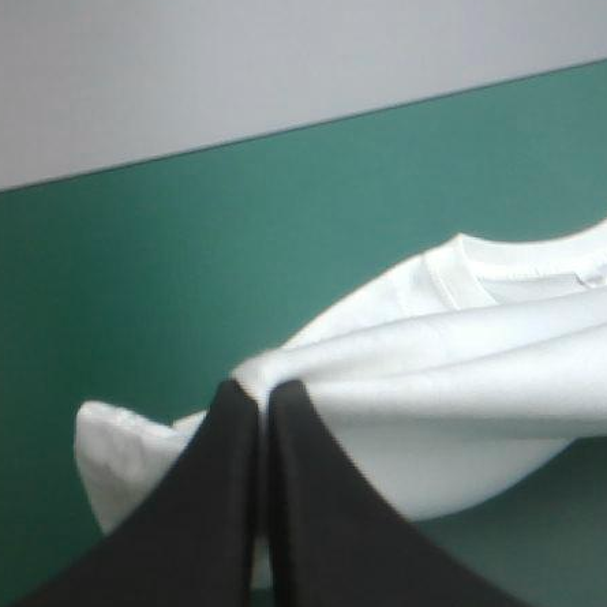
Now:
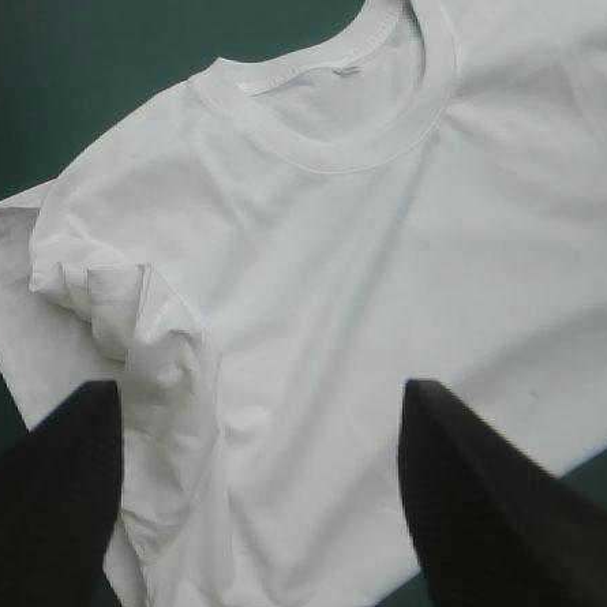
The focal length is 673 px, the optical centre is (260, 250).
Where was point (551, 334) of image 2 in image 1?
out of view
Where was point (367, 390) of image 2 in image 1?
out of view
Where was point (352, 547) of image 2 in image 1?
out of view
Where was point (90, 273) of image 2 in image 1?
out of view
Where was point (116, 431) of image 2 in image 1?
on the gripper
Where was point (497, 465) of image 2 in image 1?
on the gripper
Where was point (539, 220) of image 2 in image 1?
out of view
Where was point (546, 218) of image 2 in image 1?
out of view
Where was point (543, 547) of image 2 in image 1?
on the gripper
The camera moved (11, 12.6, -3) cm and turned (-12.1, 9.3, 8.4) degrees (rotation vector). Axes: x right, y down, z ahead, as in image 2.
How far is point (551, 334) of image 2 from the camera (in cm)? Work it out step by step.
In image 1: out of view, so can't triangulate
Depth ≈ 40.6 cm
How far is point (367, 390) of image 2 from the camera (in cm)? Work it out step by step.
In image 1: out of view, so can't triangulate
Depth ≈ 38.9 cm
